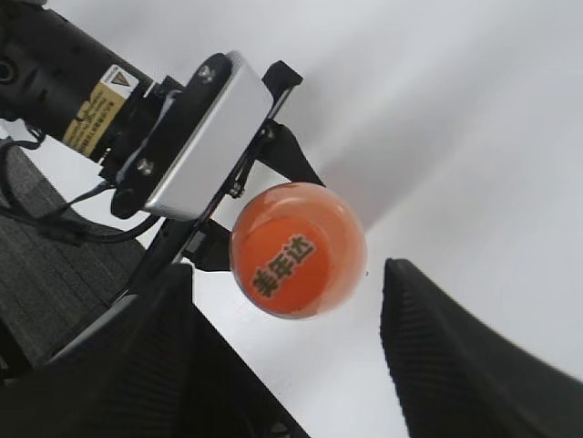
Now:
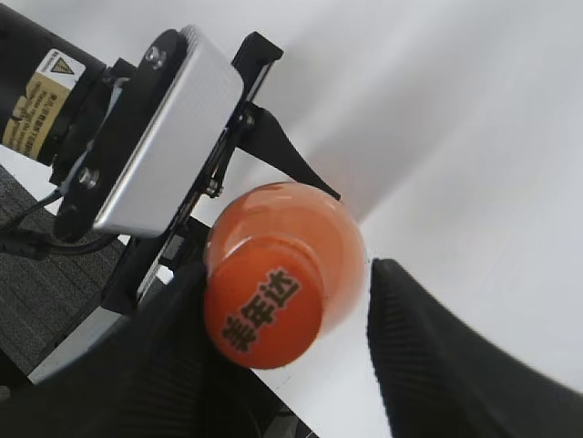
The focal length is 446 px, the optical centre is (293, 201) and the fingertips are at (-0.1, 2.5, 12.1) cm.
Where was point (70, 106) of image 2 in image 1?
[124, 112]
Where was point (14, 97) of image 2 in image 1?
[79, 101]
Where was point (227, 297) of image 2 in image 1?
[257, 255]
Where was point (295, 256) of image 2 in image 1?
[312, 228]
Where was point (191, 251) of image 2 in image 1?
[211, 246]
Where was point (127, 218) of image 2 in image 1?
[173, 200]
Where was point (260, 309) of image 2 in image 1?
[283, 264]
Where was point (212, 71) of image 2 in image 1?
[250, 87]
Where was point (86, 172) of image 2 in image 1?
[144, 162]
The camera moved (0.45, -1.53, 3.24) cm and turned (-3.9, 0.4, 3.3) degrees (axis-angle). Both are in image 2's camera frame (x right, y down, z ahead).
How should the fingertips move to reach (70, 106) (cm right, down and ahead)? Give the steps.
Same point in image 1: (124, 112)
Lens distortion: small
Without the rotation = (124, 112) rotated by (3.9, -0.4, -3.3) degrees = (112, 90)
Shift in x = 112 − 70 = 42 px
Pixels from centre = 112 − 293 = -181 px
Depth = (focal length × move right − pixels from centre × move ahead) ÷ shift = (446 × 0.45 − (-181) × 3.24) ÷ 42 = (200.7 − (-586.44)) ÷ 42 = 787.14 ÷ 42 = 18.7 cm
Right of the camera = (x − centre x) × depth ÷ focal length = (70 − 293) × 18.7 ÷ 446 = -9.3 cm
Down from the camera = (y − centre y) × depth ÷ focal length = (106 − 201) × 18.7 ÷ 446 = -4.0 cm
From the fingertips = (right, down, depth) − fingertips = (-9.3, -4.0, 18.7) − (-0.1, 2.5, 12.1) = (-9.2, -6.5, 6.6) cm
If I closed now, would that point be between the fingertips? no
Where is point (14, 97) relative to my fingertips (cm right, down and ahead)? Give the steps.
Same point in image 1: (79, 101)
Lens distortion: small
Without the rotation = (79, 101) rotated by (3.9, -0.4, -3.3) degrees = (65, 81)
Shift in x = 65 − 14 = 51 px
Pixels from centre = 65 − 293 = -228 px
Depth = (focal length × move right − pixels from centre × move ahead) ÷ shift = (446 × 0.45 − (-228) × 3.24) ÷ 51 = (200.7 − (-738.72)) ÷ 51 = 939.42 ÷ 51 = 18.4 cm
Right of the camera = (x − centre x) × depth ÷ focal length = (14 − 293) × 18.4 ÷ 446 = -11.5 cm
Down from the camera = (y − centre y) × depth ÷ focal length = (97 − 201) × 18.4 ÷ 446 = -4.3 cm
From the fingertips = (right, down, depth) − fingertips = (-11.5, -4.3, 18.4) − (-0.1, 2.5, 12.1) = (-11.4, -6.8, 6.3) cm
If I closed now, would that point be between the fingertips? no
